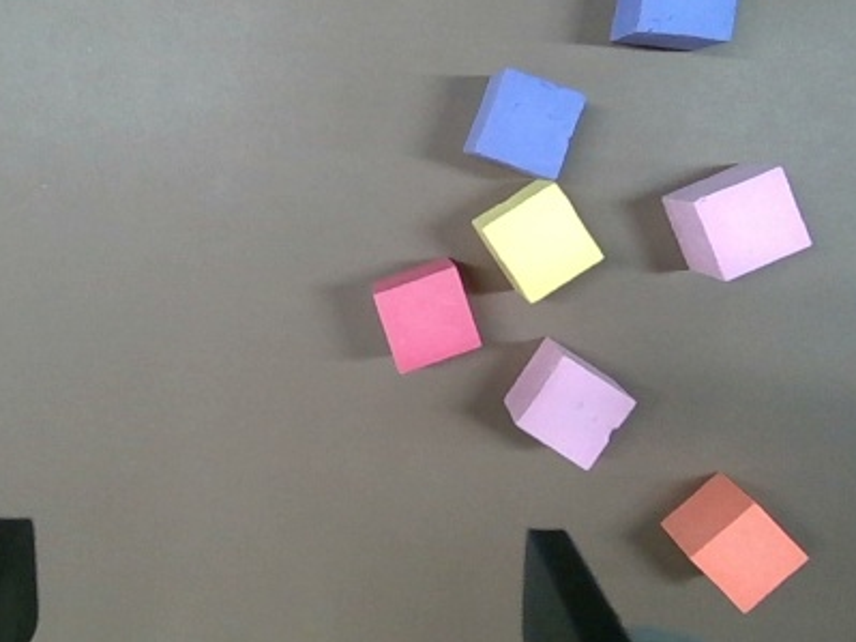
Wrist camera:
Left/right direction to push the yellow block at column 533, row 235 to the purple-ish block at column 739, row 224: right.
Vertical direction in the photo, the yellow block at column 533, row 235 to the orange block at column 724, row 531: down.
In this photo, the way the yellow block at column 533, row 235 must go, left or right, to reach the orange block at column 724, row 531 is right.
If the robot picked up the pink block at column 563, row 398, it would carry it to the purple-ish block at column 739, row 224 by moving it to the right in the frame.
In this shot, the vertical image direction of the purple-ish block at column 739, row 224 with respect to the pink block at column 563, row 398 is up.
